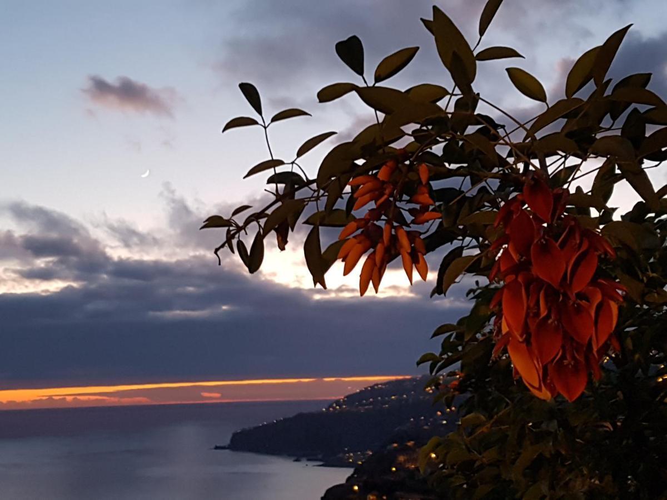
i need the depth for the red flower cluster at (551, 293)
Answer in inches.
About 37.8 inches

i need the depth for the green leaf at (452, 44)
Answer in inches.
About 45.5 inches

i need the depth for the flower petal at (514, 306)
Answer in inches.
About 37.9 inches

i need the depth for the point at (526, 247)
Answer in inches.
About 38.0 inches

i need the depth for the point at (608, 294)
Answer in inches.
About 38.2 inches

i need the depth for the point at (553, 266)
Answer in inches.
About 37.2 inches

